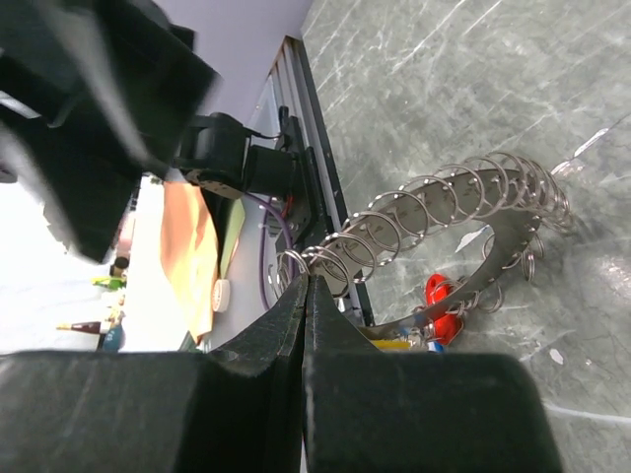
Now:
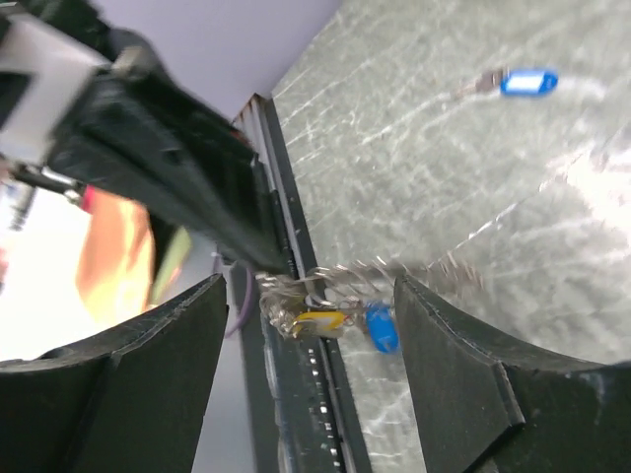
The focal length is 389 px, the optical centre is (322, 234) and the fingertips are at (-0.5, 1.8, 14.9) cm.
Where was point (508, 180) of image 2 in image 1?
[594, 89]
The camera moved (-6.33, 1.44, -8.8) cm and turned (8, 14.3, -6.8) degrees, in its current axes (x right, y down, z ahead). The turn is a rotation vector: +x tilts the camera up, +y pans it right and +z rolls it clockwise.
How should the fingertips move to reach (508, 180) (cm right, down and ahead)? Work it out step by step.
Same point in image 1: (594, 89)
Lens distortion: small
Without the rotation = (594, 89) rotated by (-8, -14.3, 6.8) degrees = (472, 185)
Parallax in x = 472 − 508 = -36 px
Pixels from centre = 472 − 322 = 150 px
Depth = (focal length × move right − pixels from centre × move ahead) / parallax = (389 × (-6.33) − 150 × (-8.8)) / (-36) = (-2462.37 − (-1320)) / (-36) = -1142.37 / (-36) = 31.7 cm
Right of the camera = (x − centre x) × depth / focal length = (508 − 322) × 31.7 / 389 = 15.2 cm
Down from the camera = (y − centre y) × depth / focal length = (180 − 234) × 31.7 / 389 = -4.4 cm
From the fingertips = (right, down, depth) − fingertips = (15.2, -4.4, 31.7) − (-0.5, 1.8, 14.9) = (15.7, -6.2, 16.8) cm
Between the fingers? no
